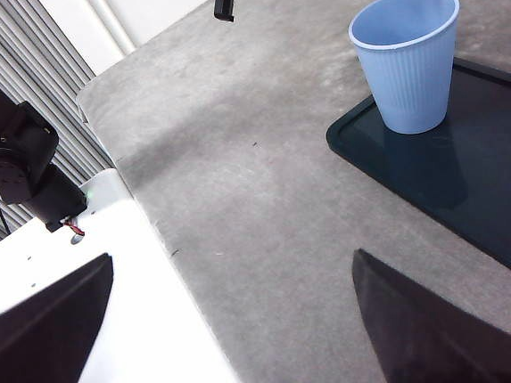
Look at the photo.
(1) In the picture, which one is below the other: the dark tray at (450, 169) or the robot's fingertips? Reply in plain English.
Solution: The robot's fingertips appear below the dark tray at (450, 169) in the picture.
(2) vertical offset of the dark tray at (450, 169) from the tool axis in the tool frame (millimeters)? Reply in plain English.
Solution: The up/down offset of the dark tray at (450, 169) from the tool axis, in the tool frame, is 49 mm down.
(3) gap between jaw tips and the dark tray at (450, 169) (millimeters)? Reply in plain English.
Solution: Right now, the dark tray is 275 mm from the gripper tips.
